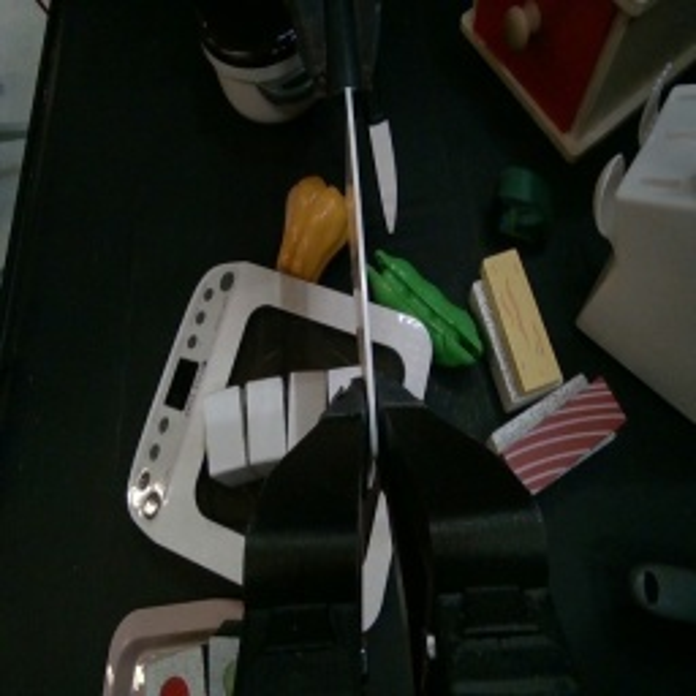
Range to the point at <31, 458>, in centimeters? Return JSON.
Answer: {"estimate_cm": 33.0}
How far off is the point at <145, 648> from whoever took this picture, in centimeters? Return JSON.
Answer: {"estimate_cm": 27.9}
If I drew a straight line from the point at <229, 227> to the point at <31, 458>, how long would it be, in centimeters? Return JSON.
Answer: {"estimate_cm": 21.0}
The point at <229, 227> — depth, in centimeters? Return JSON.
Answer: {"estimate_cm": 38.0}
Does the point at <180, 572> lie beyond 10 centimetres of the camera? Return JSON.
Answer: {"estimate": true}
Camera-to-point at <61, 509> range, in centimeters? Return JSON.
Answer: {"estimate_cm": 31.6}
